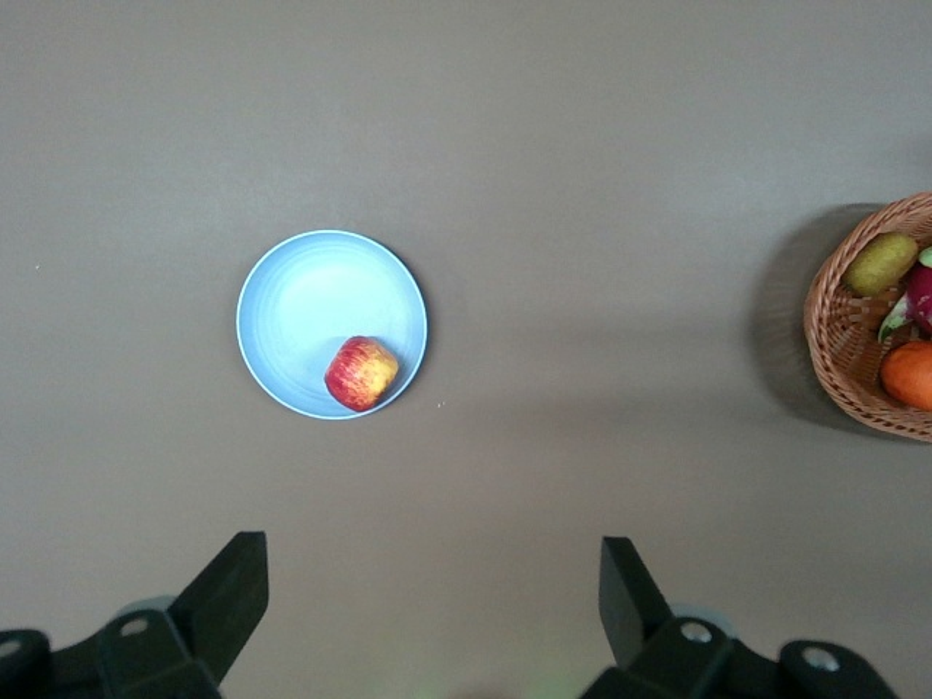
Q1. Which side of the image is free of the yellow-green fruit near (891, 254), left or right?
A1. Left.

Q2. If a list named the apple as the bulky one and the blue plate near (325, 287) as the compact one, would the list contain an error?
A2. Yes.

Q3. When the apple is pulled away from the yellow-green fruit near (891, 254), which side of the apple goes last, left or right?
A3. Right.

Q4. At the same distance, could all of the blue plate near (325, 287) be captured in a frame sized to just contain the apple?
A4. No.

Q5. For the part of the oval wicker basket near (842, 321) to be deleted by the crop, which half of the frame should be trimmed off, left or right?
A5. Right.

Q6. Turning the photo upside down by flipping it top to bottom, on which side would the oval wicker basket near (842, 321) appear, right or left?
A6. Right.

